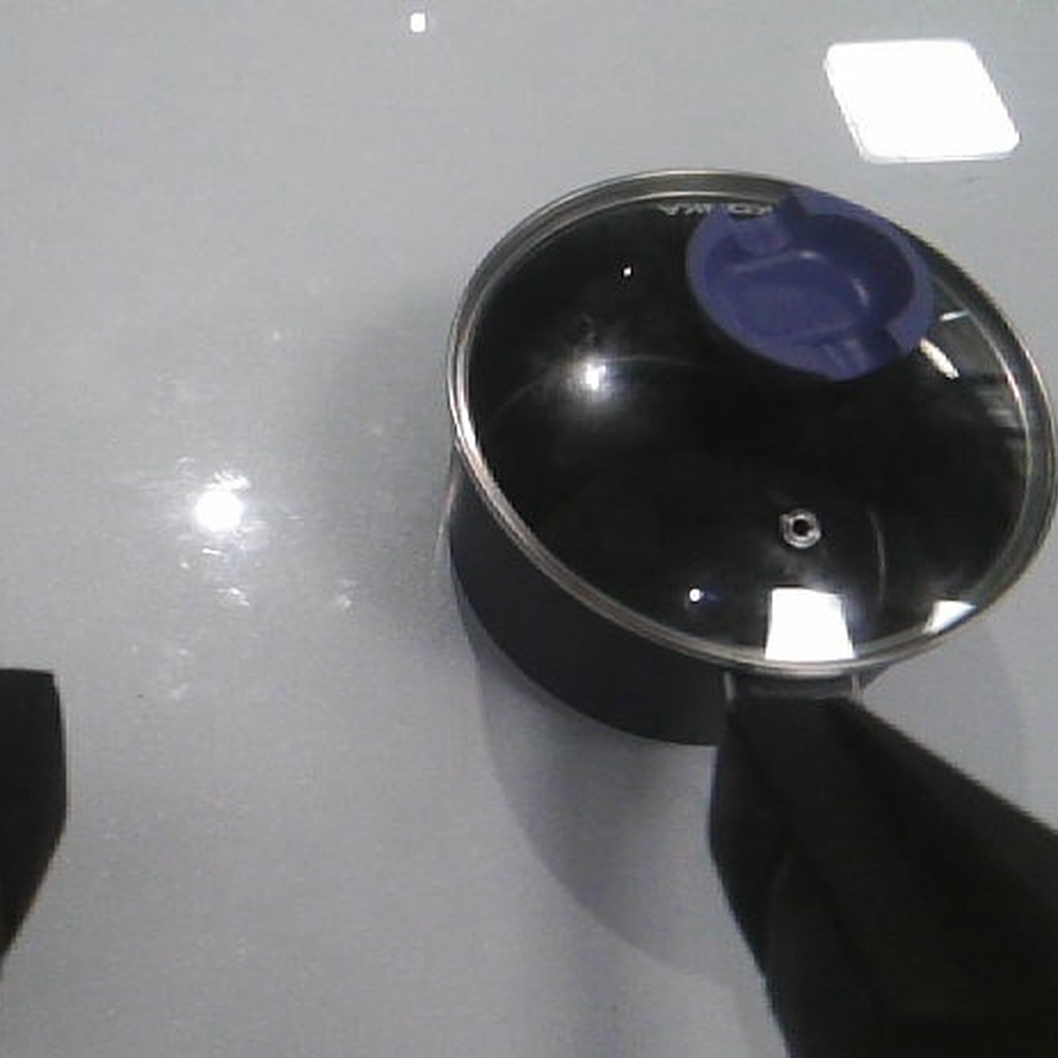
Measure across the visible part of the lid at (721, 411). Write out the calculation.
True span ≈ 17.0 cm
Edge pixels: (458, 323), (1047, 520)
Span in the image = √((1047 - 458)² + (520 - 323)²) = 621 px
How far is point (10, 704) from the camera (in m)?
0.099
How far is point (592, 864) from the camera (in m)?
0.341
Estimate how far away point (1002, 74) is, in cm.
52.9
